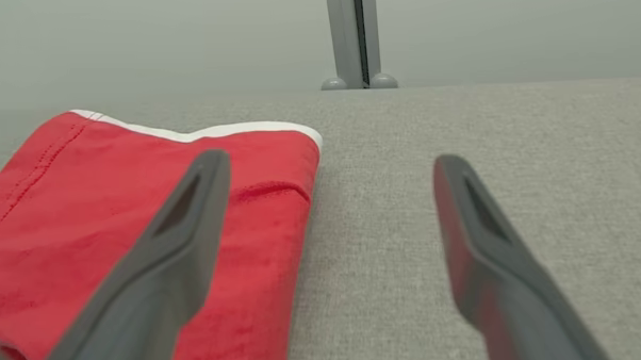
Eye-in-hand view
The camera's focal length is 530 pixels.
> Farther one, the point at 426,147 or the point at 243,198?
point at 426,147
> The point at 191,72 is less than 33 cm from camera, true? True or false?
False.
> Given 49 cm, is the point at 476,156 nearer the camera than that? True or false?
True.
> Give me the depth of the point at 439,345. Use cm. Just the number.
20.9
